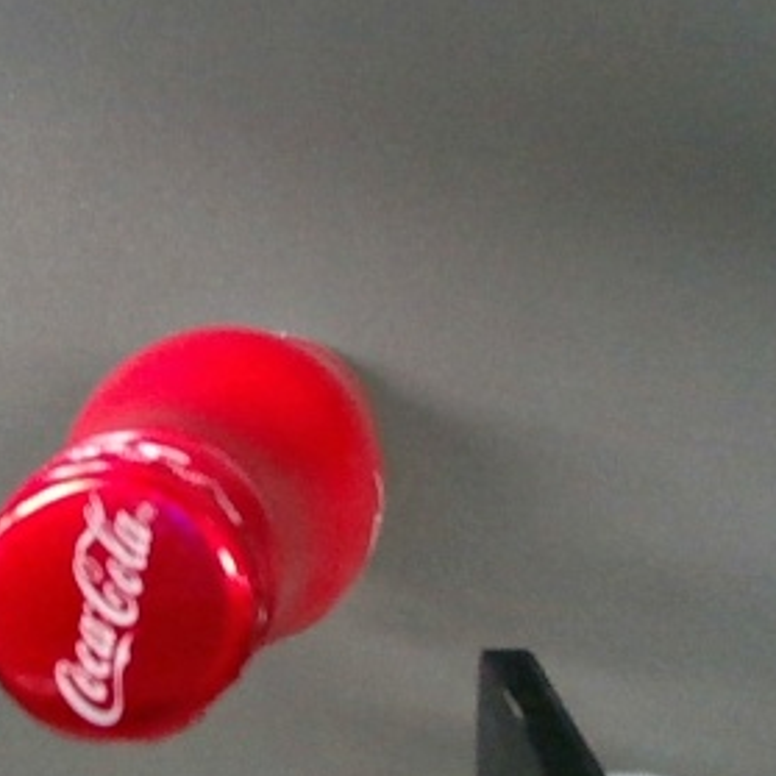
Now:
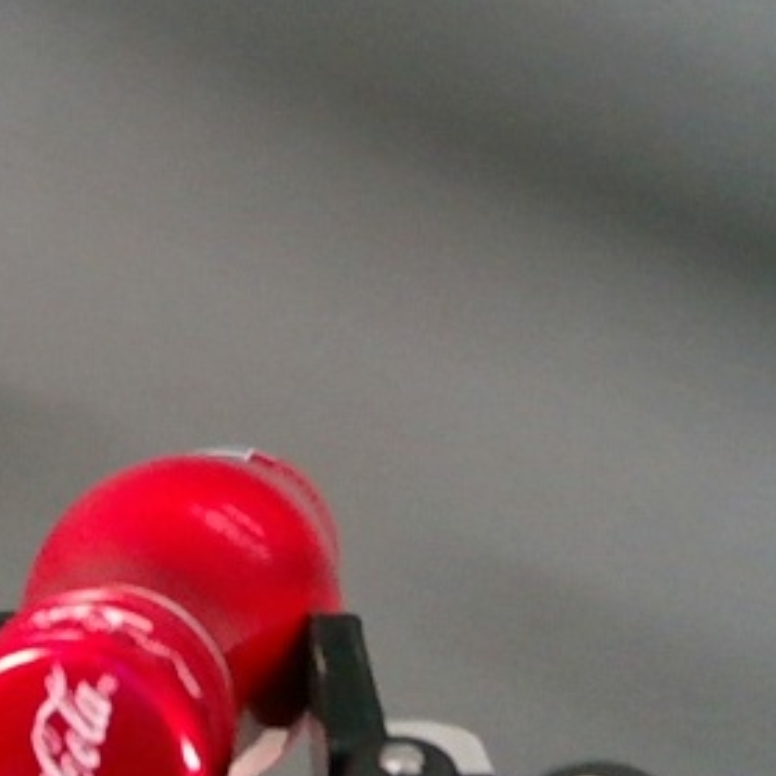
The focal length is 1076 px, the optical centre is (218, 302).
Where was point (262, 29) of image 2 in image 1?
out of view
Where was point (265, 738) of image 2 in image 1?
moved
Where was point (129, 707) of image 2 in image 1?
moved
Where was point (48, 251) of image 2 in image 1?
[581, 614]
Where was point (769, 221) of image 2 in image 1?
out of view
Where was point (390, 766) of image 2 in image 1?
on the gripper
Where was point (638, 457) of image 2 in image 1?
out of view
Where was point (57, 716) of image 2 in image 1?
moved
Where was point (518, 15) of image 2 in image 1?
out of view
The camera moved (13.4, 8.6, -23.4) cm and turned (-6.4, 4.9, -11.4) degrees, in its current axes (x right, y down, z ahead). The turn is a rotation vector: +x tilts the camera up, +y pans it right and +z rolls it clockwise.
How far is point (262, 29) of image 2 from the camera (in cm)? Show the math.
Match in image 1: out of view, so can't triangulate
Depth ≈ 50.6 cm
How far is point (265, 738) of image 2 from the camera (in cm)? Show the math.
Match in image 1: it moved, so can't triangulate
Depth ≈ 14.1 cm
